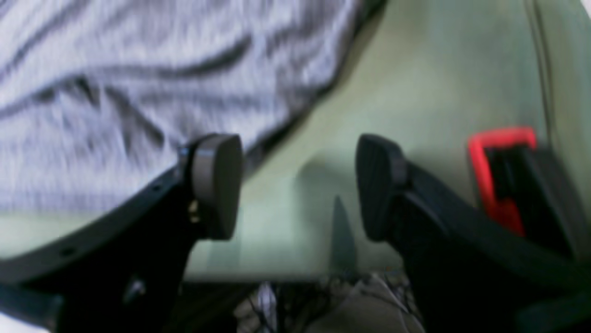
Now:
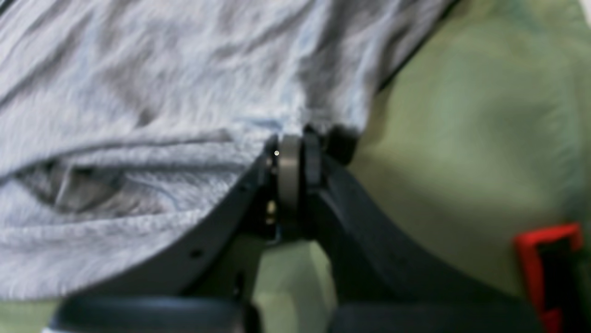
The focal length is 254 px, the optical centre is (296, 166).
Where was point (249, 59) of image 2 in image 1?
out of view
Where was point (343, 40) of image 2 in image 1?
out of view
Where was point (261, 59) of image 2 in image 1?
out of view
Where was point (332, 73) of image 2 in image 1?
out of view
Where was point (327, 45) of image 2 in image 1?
out of view
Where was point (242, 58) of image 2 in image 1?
out of view
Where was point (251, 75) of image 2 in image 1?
out of view
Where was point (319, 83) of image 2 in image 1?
out of view
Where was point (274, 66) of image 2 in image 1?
out of view
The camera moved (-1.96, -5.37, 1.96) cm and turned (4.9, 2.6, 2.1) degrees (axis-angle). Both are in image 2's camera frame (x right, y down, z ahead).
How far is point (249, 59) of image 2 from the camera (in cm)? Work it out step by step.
Match in image 1: out of view, so can't triangulate
Depth by eye: about 14.8 cm
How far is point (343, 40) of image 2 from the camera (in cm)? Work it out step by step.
Match in image 1: out of view, so can't triangulate
Depth by eye: about 14.2 cm
